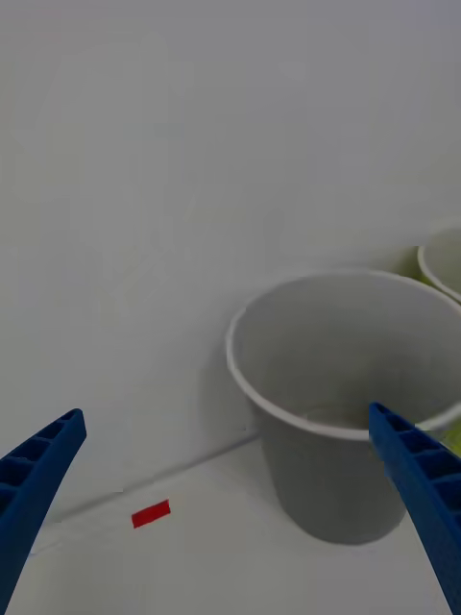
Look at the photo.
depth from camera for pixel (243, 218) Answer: Roughly 34.3 centimetres
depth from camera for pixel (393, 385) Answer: Roughly 40.3 centimetres
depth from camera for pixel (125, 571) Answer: Roughly 39.7 centimetres
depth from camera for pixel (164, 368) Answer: Roughly 39.6 centimetres
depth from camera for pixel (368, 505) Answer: Roughly 33.0 centimetres
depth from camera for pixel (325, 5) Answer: Roughly 28.5 centimetres
